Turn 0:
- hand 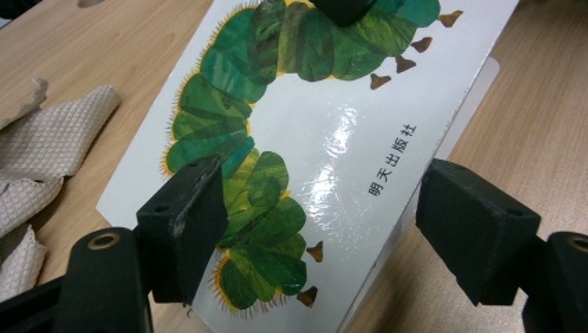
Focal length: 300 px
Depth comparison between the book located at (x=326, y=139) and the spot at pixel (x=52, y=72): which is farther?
spot at pixel (x=52, y=72)

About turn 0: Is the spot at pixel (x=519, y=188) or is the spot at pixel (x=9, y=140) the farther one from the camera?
spot at pixel (x=9, y=140)

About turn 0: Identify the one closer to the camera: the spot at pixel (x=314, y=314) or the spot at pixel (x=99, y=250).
spot at pixel (x=99, y=250)

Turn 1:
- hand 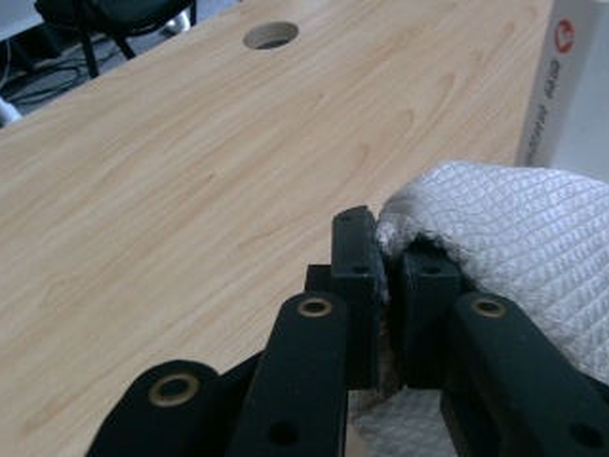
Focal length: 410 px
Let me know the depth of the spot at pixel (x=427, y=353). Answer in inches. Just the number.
3.1

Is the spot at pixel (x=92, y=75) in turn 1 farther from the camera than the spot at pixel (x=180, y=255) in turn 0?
Yes.

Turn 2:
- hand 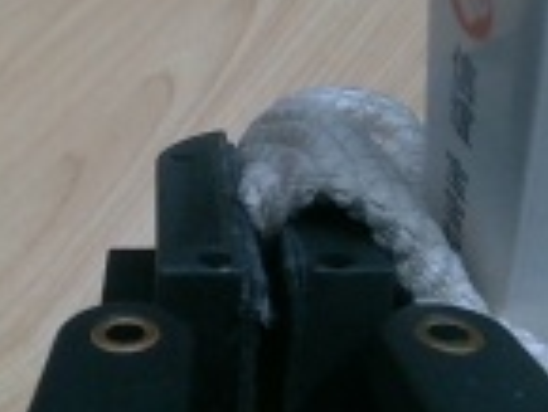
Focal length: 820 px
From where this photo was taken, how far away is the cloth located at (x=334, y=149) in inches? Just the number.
4.0

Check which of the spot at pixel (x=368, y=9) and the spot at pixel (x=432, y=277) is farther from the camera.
spot at pixel (x=368, y=9)

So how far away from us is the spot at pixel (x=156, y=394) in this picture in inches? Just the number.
2.6

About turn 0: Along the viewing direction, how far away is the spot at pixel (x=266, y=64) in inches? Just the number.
5.1

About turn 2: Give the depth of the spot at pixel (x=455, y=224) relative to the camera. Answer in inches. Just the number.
3.9

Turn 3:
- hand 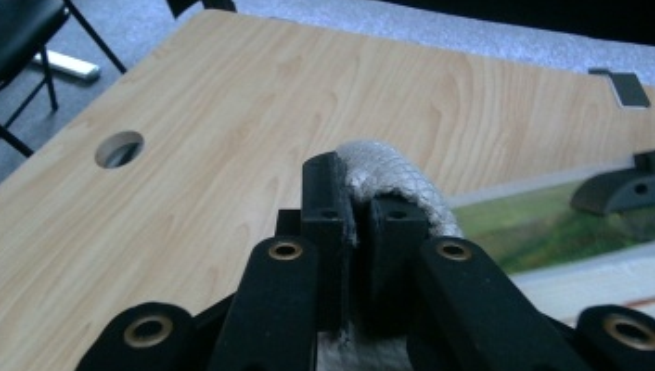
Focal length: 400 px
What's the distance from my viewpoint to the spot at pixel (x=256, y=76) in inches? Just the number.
17.0

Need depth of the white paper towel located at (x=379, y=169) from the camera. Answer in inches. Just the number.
3.9

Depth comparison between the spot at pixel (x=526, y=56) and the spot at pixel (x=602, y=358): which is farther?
spot at pixel (x=526, y=56)

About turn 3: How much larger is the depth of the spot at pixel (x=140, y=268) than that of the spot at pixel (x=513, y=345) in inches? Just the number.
9.8

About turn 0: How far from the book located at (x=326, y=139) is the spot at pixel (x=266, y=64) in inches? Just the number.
2.1

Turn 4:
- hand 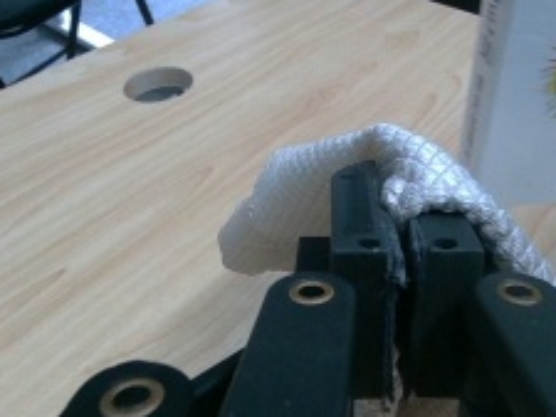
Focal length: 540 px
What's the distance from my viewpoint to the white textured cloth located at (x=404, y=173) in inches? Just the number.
3.8

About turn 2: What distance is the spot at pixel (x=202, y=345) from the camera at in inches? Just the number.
3.3

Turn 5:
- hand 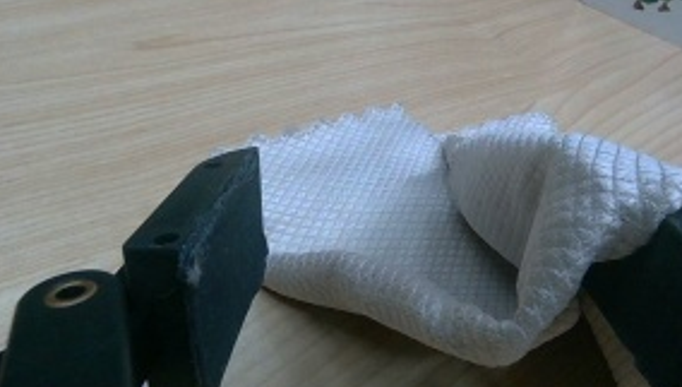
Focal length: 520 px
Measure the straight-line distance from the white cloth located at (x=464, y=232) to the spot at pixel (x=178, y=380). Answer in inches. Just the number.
4.3

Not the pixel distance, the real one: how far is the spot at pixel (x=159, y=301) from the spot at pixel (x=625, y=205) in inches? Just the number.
2.8

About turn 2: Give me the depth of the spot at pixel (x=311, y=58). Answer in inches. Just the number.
10.4

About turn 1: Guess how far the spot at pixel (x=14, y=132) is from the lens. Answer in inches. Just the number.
13.2

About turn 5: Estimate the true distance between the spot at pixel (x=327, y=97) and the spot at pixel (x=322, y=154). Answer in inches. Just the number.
1.5

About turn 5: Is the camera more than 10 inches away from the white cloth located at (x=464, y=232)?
No.

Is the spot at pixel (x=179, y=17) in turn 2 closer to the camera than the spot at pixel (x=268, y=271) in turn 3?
No.

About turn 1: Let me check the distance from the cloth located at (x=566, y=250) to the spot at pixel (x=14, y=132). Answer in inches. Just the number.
15.0

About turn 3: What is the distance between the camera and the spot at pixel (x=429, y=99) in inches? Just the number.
15.2

